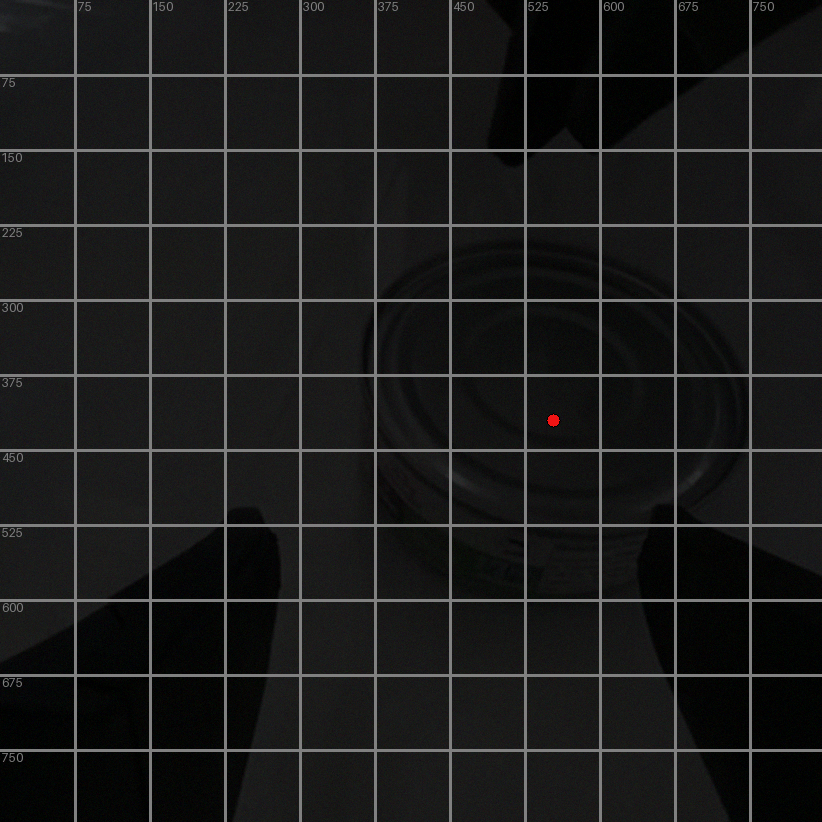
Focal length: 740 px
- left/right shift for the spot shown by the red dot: right: 24mm
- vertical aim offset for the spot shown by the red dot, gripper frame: up: 2mm
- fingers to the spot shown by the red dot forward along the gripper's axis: 48mm
